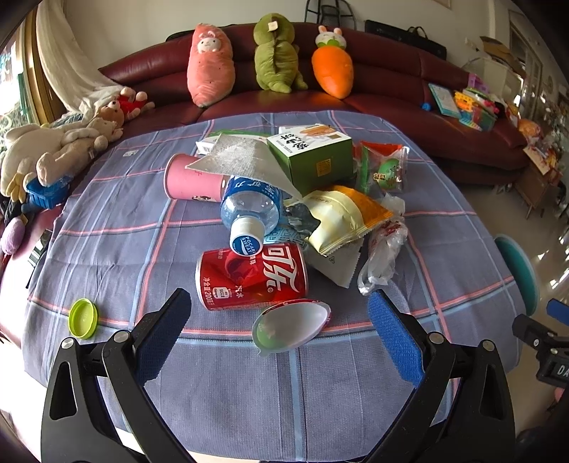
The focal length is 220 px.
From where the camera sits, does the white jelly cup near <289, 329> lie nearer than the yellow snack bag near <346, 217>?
Yes
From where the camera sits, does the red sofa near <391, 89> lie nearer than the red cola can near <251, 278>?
No
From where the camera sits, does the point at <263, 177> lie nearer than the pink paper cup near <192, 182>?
Yes
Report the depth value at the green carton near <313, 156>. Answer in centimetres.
Roughly 26.4 centimetres
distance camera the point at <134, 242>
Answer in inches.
Roughly 10.6 inches
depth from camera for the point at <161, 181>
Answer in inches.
Roughly 14.3 inches
